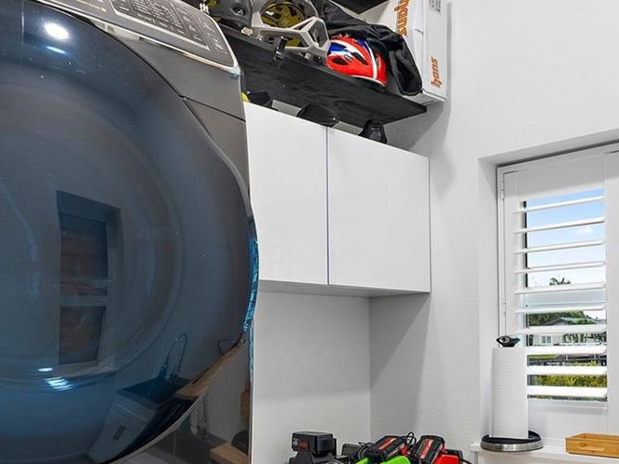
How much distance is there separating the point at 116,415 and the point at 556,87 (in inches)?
76.5

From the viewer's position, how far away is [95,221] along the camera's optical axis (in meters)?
0.75

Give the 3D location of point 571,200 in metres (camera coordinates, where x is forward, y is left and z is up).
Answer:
(2.27, -0.93, 0.11)

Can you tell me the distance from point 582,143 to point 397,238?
2.35 feet

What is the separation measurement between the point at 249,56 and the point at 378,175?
59cm

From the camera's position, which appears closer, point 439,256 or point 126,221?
point 126,221

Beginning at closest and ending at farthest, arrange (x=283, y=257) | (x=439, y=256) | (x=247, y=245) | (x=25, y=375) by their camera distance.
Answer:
(x=25, y=375) → (x=247, y=245) → (x=283, y=257) → (x=439, y=256)

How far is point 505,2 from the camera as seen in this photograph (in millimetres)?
2450

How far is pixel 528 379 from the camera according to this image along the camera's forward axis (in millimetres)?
2252

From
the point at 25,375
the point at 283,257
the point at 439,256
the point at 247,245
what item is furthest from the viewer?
the point at 439,256

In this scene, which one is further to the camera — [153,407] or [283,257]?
[283,257]

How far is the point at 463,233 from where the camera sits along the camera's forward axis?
2431mm

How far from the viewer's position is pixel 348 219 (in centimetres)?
226

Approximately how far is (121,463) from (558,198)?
77.2 inches

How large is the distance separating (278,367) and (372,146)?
2.77 ft

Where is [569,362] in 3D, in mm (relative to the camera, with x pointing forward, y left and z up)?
(2183, -911, -455)

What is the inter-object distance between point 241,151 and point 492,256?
5.51 ft

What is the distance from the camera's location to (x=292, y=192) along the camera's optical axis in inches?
82.9

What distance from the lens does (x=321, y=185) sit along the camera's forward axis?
2196 millimetres

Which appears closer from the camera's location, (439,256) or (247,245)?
(247,245)

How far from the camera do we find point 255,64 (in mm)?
2159

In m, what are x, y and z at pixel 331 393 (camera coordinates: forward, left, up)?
(2.54, -0.09, -0.63)

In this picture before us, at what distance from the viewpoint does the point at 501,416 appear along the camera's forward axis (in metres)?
2.14
